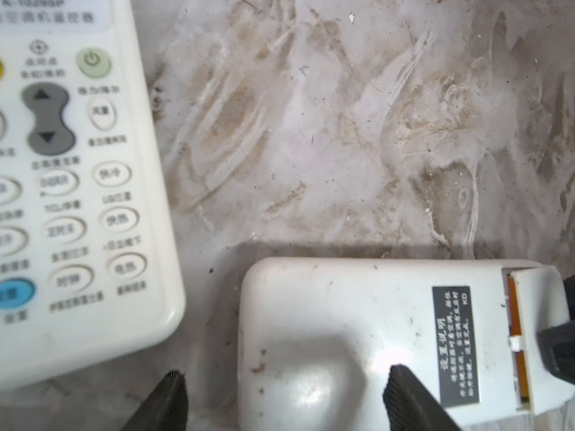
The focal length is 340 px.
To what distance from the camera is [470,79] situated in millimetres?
167

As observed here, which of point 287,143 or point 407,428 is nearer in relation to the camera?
point 407,428

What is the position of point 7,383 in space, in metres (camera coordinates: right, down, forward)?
(-0.064, 0.035, 0.078)

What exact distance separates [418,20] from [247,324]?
154 millimetres

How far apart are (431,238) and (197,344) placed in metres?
0.102

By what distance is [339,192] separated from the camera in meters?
0.135

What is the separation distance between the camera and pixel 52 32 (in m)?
0.088

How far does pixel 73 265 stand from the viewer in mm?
83

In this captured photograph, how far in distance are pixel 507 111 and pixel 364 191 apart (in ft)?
0.319

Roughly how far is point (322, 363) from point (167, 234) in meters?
0.060

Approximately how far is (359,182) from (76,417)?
119mm

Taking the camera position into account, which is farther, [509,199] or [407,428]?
[509,199]

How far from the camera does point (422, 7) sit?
16.4 cm

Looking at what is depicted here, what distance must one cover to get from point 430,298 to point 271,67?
0.102m

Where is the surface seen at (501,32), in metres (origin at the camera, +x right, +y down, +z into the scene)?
(0.117, -0.093, 0.179)

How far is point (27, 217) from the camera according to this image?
81 mm

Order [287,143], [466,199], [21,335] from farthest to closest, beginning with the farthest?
[466,199] → [287,143] → [21,335]

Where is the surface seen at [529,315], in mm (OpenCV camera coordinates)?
(93, 35, 132)

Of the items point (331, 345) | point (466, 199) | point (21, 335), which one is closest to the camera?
point (21, 335)

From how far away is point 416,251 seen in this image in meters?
0.143

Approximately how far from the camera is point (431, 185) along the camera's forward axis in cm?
15.0

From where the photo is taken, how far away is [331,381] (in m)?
0.106

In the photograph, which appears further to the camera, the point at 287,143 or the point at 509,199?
the point at 509,199
